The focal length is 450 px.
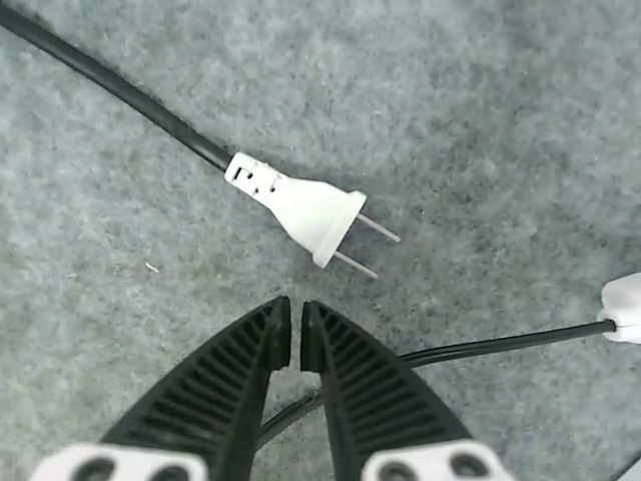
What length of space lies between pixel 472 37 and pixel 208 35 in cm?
7.8

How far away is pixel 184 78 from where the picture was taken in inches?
5.29

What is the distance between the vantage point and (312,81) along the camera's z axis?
136 millimetres

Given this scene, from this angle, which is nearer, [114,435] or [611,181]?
[114,435]

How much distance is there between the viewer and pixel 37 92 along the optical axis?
0.438 ft

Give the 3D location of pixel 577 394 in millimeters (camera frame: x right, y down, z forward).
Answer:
(85, 52, 149)

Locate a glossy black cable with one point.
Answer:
(121, 84)

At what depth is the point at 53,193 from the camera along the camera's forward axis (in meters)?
0.136

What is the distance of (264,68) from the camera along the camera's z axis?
13.5 centimetres

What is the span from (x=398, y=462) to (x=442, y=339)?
0.076m

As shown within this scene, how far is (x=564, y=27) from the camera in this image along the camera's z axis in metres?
0.137

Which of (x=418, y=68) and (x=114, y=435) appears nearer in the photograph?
(x=114, y=435)

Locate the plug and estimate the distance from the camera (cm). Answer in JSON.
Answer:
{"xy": [311, 212], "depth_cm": 12.8}

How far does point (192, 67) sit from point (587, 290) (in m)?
0.140

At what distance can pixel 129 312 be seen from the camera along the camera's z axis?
0.461ft

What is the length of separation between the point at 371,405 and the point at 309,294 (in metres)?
0.055

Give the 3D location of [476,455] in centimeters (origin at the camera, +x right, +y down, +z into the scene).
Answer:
(2.6, 3.6, 7.5)

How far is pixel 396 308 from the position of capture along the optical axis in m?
0.144
